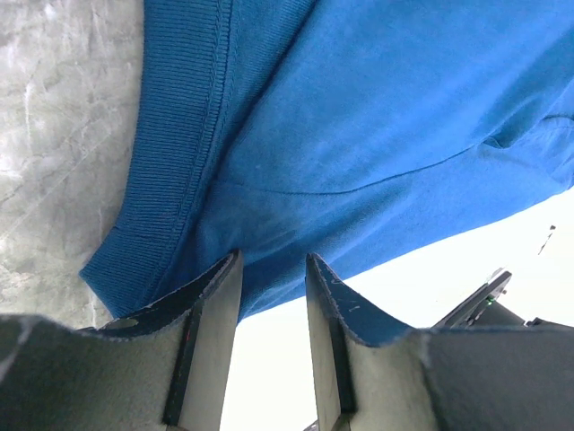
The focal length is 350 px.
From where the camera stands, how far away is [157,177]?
0.360 feet

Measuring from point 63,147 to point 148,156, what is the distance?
22mm

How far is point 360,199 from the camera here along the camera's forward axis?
0.576 feet

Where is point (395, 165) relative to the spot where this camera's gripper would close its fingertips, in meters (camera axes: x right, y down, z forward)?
(0.062, -0.044, 0.030)

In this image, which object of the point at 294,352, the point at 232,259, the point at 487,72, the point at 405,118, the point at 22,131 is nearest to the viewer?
the point at 22,131

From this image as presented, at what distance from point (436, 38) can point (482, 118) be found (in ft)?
0.265

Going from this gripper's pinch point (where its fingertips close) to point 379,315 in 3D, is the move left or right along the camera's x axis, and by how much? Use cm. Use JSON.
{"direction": "right", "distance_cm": 2.8}

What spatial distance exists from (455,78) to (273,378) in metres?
0.214

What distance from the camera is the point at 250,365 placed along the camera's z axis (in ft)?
0.697

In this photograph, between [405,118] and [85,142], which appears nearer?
[85,142]

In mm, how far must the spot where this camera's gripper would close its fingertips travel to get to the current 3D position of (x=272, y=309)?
56

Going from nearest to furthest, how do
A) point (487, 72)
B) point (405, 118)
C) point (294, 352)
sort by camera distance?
point (405, 118), point (487, 72), point (294, 352)

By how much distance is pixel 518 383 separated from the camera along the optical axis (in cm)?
3.0

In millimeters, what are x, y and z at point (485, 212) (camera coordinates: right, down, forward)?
(169, -5, 295)

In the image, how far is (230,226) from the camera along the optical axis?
13.5 cm

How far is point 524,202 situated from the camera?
35.3 cm

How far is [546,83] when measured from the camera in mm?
230

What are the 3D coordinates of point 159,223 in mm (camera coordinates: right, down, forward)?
(-42, 2, 116)

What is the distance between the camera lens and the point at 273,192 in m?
0.139

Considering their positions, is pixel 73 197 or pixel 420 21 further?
pixel 420 21

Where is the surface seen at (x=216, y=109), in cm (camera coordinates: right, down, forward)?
(-2.2, -3.4, 11.0)

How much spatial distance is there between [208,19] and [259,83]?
0.088 ft

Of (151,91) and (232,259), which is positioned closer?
(151,91)

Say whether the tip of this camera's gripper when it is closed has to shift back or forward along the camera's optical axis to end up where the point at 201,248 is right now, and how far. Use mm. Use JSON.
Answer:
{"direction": "back", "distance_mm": 19}

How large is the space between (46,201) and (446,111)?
0.183 m

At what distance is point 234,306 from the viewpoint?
0.136m
